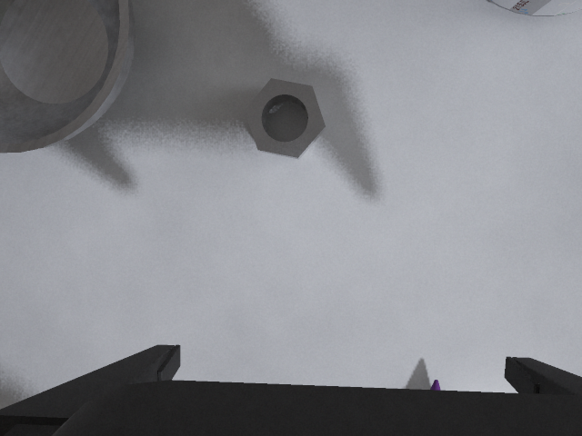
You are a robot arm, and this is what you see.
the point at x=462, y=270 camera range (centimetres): 16.4
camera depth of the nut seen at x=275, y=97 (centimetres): 15.0
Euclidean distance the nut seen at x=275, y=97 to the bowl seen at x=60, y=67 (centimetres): 8.5
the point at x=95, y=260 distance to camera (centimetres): 17.2
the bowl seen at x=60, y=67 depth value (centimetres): 16.1
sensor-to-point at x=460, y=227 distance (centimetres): 16.2
